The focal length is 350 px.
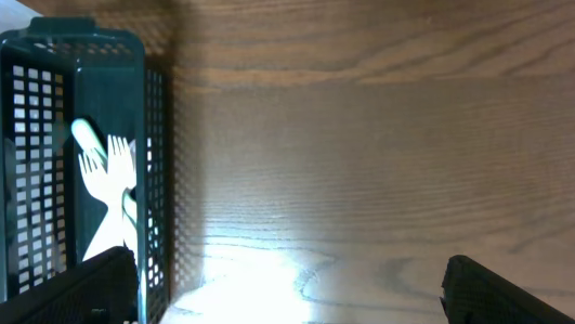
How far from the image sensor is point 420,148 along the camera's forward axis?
0.354m

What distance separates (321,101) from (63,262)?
31.3 centimetres

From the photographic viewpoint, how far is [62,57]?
329mm

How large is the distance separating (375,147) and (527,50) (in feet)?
0.581

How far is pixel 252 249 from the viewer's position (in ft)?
1.223

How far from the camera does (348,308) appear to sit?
37.1 cm

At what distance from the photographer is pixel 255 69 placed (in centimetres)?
35.8

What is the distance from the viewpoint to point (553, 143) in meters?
0.346

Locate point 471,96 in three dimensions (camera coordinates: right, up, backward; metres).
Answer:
(0.184, 0.065, -0.347)

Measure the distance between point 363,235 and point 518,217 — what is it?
0.512 ft

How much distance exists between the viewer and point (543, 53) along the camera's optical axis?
13.36 inches

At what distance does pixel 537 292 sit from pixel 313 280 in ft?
0.746

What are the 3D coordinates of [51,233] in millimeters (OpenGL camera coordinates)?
(-233, -70, -346)

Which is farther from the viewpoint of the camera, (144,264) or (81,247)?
(81,247)

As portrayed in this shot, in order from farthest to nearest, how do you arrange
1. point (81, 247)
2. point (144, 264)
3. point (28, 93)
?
point (81, 247), point (28, 93), point (144, 264)

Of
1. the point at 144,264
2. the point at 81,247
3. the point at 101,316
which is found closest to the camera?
the point at 101,316

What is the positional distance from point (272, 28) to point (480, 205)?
27.6 cm

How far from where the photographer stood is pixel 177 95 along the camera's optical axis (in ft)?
1.195

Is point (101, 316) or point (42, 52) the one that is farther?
point (42, 52)

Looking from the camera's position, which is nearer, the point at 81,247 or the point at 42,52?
the point at 42,52

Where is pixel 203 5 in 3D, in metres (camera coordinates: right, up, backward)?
(-0.087, 0.161, -0.355)

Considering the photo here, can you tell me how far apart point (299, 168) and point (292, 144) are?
0.025 meters

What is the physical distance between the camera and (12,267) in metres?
0.304
